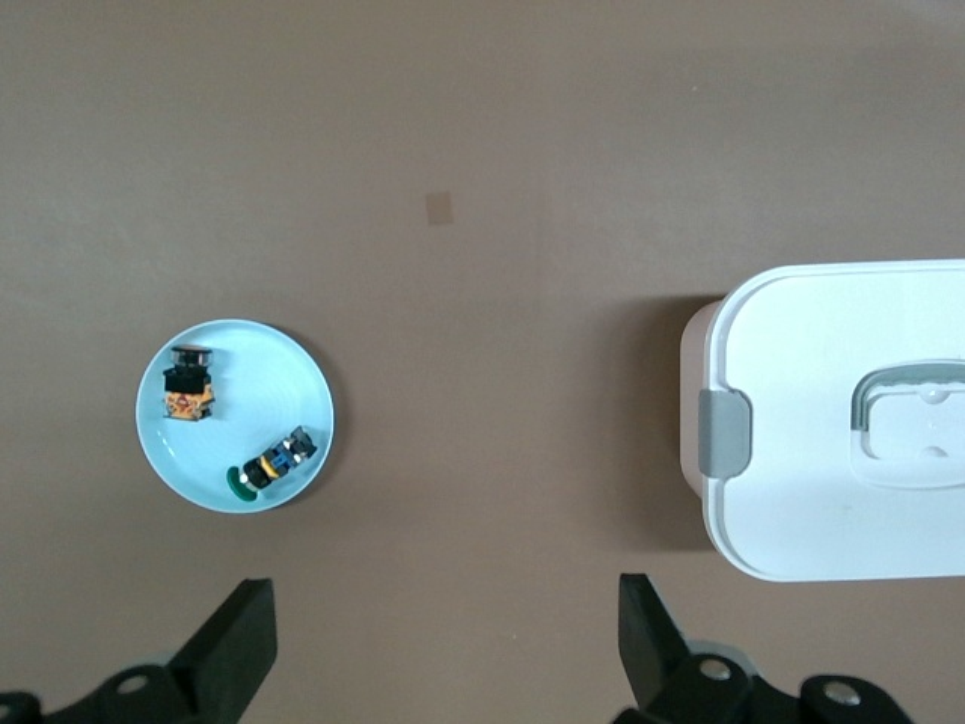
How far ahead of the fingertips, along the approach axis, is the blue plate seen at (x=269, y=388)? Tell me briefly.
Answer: Close to 39.7 cm.
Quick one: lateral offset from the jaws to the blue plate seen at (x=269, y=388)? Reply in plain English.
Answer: 20.0 cm to the left to line up with the blue plate seen at (x=269, y=388).
